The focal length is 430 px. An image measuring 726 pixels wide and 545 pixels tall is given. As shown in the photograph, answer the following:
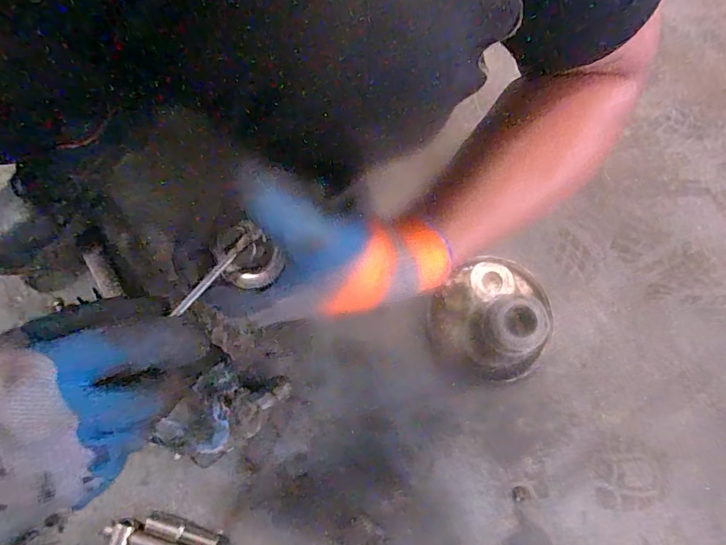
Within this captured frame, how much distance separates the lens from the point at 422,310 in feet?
1.804

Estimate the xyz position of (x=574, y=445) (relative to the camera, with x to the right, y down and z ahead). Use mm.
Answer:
(255, 209, 520)

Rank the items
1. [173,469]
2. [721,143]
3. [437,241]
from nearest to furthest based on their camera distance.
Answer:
[437,241]
[173,469]
[721,143]

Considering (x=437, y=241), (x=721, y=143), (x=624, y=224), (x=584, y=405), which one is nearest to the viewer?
(x=437, y=241)

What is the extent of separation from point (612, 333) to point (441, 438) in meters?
0.262

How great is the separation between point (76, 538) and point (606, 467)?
2.021ft

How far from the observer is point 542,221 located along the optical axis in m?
0.591

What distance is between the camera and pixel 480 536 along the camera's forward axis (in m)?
0.492

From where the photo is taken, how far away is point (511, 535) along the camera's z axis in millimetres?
494

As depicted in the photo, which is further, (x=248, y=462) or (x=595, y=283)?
(x=595, y=283)

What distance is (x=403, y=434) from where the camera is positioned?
516 millimetres

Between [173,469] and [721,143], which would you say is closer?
[173,469]

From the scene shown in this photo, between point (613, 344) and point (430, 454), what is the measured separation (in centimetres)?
27.5

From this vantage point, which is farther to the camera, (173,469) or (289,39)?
(173,469)

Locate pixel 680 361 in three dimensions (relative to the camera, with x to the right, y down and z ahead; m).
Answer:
(0.405, 0.113, 0.549)

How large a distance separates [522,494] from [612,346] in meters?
0.218

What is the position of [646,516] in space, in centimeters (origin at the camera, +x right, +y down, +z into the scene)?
(32.7, 28.2, 49.8)

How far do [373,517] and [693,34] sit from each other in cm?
90.0

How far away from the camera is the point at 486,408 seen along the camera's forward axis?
1.718 feet

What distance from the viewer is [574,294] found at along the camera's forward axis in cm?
57.2

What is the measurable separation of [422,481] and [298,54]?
0.459 m

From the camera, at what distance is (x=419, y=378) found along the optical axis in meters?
0.534

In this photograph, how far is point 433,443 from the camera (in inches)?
20.29
